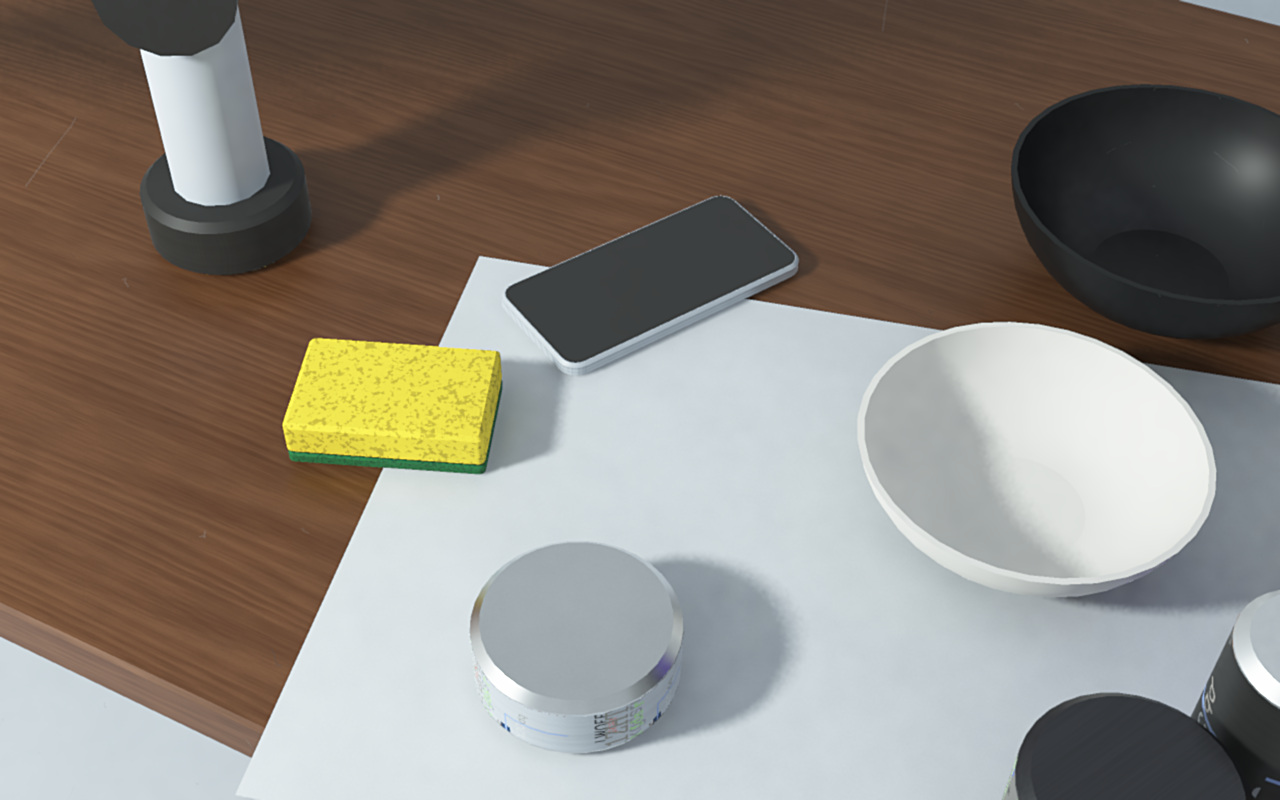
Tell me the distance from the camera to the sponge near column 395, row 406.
72.3 cm
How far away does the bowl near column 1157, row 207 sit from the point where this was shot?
85.8 cm
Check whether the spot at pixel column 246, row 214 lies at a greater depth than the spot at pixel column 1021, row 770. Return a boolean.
True
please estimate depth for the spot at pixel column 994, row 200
87.3 cm
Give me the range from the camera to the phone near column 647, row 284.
80.8 cm
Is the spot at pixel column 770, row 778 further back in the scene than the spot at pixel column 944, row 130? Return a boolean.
False
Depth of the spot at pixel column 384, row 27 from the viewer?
98.4 cm
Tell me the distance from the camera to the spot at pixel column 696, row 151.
90.0 cm
